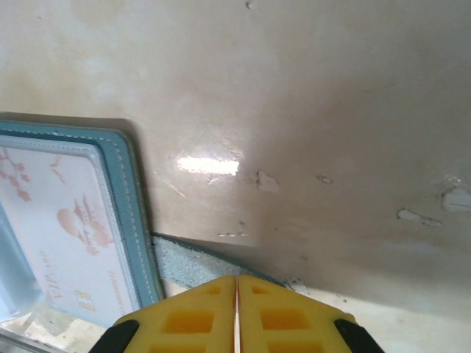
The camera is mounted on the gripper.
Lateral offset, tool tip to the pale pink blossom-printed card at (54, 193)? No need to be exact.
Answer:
left by 7 centimetres
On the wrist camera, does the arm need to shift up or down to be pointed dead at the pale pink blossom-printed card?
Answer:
up
